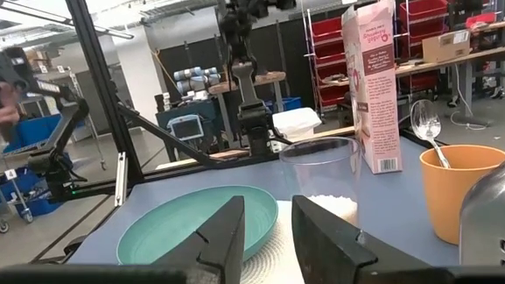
How far ahead along the tool axis is the spoon from the TCP?
[1] 24.0 cm
[2] 12.1 cm
-> 1
Please tell me if, in the camera image, the end effector must shift up or down to be aimed at the green round plate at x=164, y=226.
[1] up
[2] down
-> 2
How far should I advance the hand so its fingertips are level with the green round plate?
[1] 31.6 cm
[2] 15.9 cm
-> 1
From the wrist camera view, how far is the orange cup from the fingertips?
[1] 49.3 cm
[2] 33.9 cm
-> 2
